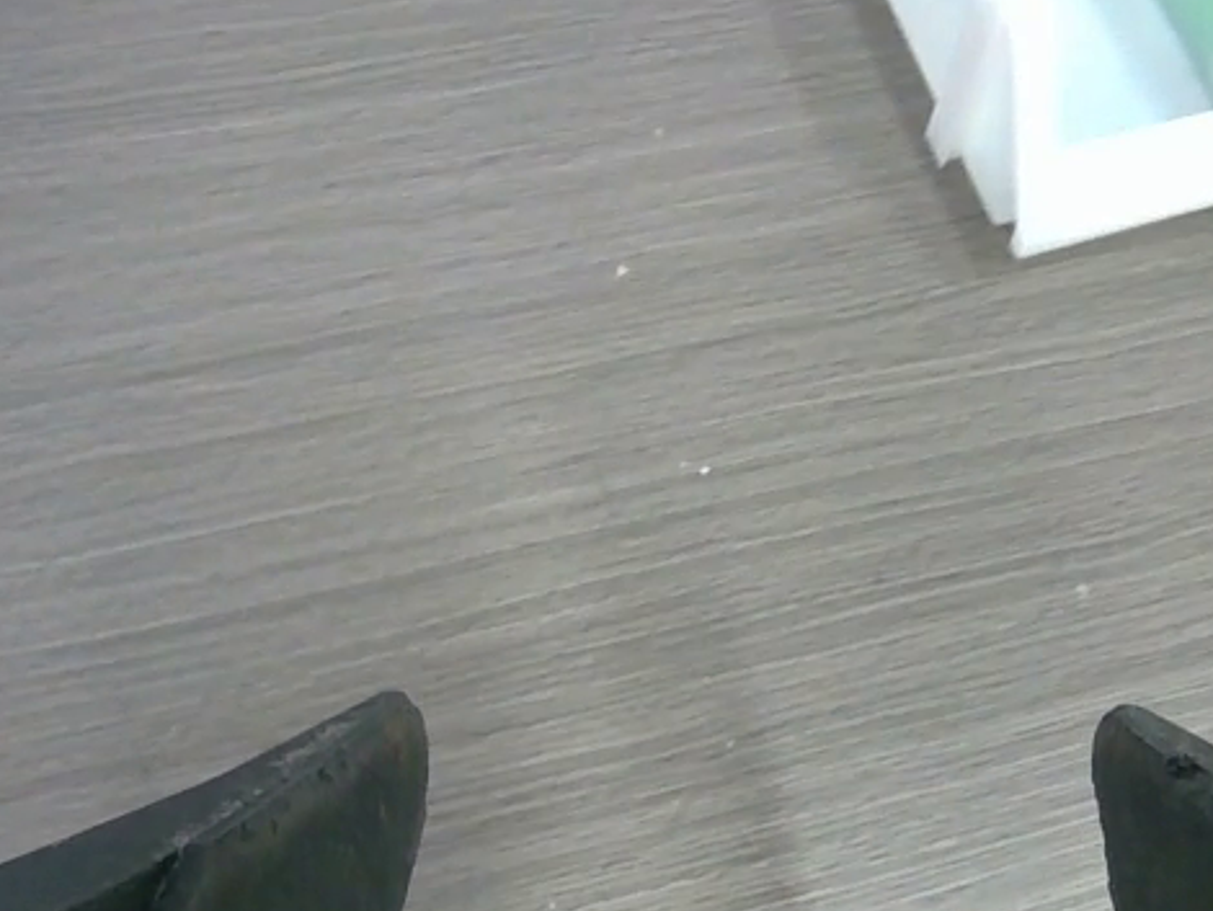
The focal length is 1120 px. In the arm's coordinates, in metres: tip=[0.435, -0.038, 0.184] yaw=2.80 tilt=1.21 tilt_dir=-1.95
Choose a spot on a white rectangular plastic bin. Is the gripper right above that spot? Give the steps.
White rectangular plastic bin: pixel (1142, 81)
Spot straight below the gripper: (705, 848)
Error right in the image ≈ 0.151 m
Error up in the image ≈ 0.267 m
Image right, in the arm's axes = (cos(yaw), sin(yaw)) = (cos(2.80), sin(2.80)) = (-0.942, 0.335)
Image up, in the arm's axes = (-sin(yaw), cos(yaw)) = (-0.335, -0.942)
Move = error right × image right + error up × image up = 0.151 × (-0.942, 0.335) + 0.267 × (-0.335, -0.942) = (-0.232, -0.201) m
New position = tip + move = (0.435, -0.038) + (-0.232, -0.201) = (0.203, -0.239) m
Length of the move = √((-0.232)² + (-0.201)²) = 0.307 m
Lined up (within 0.02 m)? 0.307 ≥ 0.02, so no
